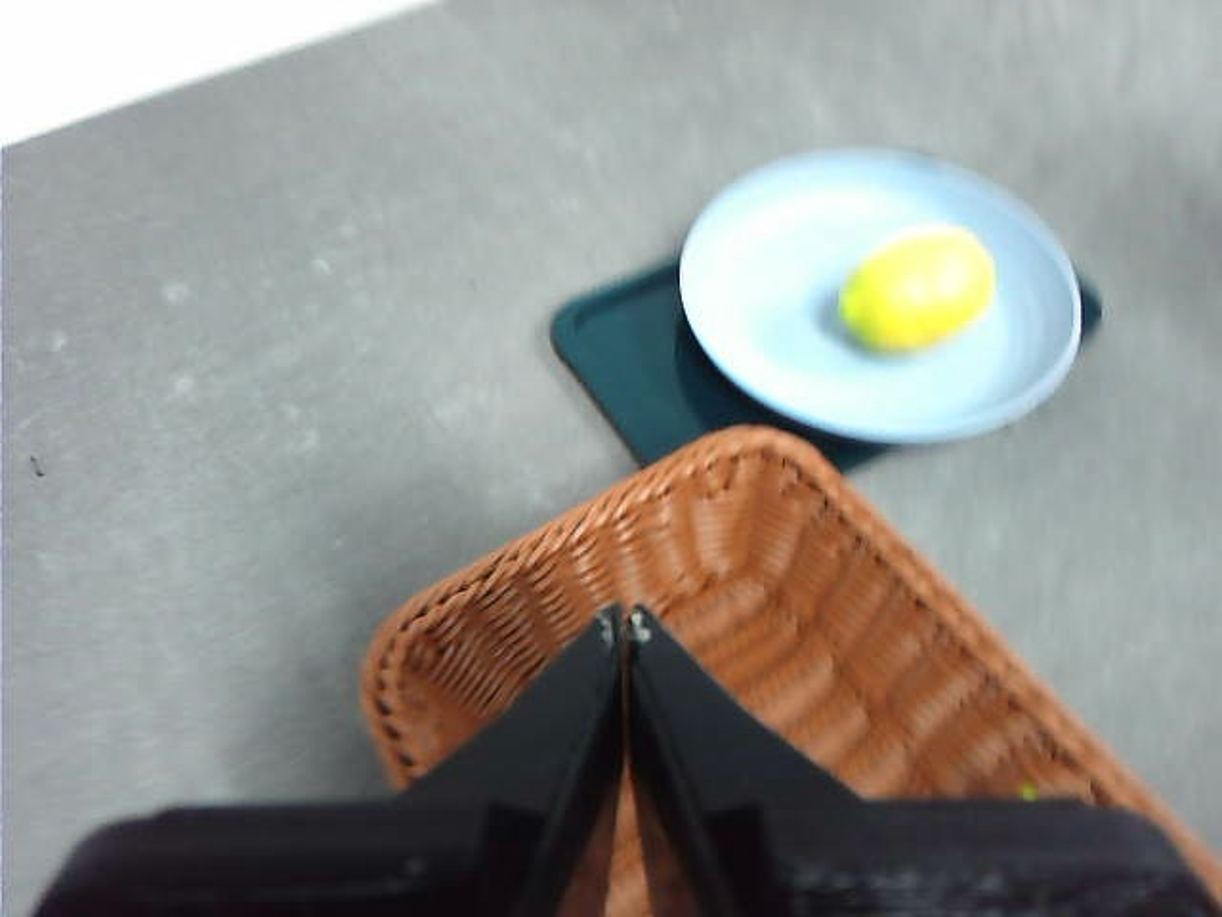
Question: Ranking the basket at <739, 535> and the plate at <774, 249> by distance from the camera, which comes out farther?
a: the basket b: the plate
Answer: b

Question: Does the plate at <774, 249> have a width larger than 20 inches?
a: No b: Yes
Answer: a

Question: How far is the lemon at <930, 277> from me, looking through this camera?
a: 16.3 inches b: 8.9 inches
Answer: a

